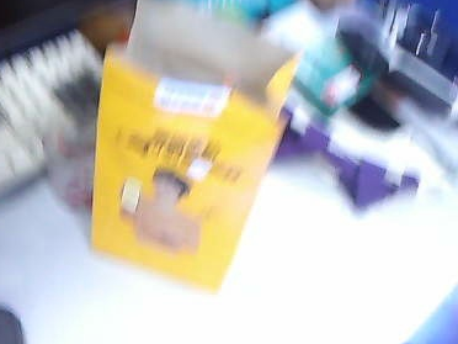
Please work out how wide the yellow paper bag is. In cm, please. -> roughly 14.5 cm
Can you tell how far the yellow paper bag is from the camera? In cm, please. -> roughly 42.3 cm
